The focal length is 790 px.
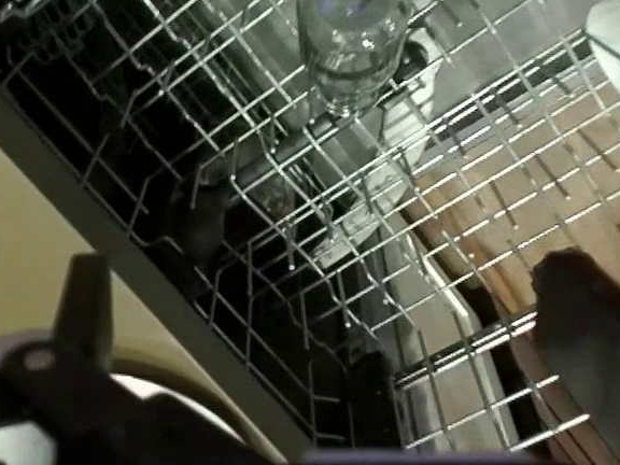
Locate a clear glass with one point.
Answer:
(354, 24)

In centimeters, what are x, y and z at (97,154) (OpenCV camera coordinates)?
(-18.4, -6.8, 66.4)

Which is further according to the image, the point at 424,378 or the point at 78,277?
the point at 424,378

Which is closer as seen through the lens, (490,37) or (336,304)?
(490,37)

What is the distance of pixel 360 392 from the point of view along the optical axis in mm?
815

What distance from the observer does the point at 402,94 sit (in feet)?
2.292

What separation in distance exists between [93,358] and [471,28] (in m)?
0.636

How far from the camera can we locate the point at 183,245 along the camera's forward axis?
677 mm

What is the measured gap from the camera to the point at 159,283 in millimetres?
455

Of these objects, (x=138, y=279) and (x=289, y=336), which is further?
(x=289, y=336)

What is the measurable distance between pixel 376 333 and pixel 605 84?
319 mm

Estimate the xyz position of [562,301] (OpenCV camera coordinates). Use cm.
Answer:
(4.7, 1.3, 16.2)

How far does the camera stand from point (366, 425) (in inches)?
30.50

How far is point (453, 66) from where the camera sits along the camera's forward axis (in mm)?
717

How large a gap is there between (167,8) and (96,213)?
1.045ft

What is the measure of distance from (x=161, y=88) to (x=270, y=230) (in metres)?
0.171

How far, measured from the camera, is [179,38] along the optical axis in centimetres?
67.9

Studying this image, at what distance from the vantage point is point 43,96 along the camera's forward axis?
2.184 ft
